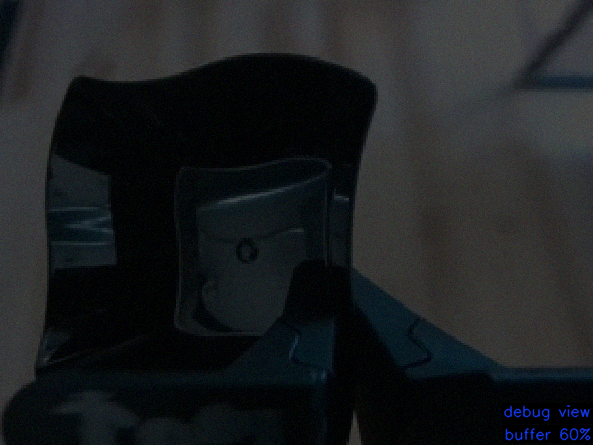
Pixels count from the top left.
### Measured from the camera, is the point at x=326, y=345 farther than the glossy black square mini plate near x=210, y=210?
no

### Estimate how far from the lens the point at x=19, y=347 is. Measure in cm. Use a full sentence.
From the look of it, the point at x=19, y=347 is 28.5 centimetres from the camera.

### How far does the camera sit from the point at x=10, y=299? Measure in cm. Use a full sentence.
The camera sees the point at x=10, y=299 at a depth of 29.7 centimetres.

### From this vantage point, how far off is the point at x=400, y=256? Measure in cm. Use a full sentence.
The point at x=400, y=256 is at a depth of 32.4 centimetres.

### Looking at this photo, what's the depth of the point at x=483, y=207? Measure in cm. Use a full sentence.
Seen from the camera, the point at x=483, y=207 lies at a depth of 34.3 centimetres.

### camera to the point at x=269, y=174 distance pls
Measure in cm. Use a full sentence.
The scene depth at the point at x=269, y=174 is 13.5 centimetres.

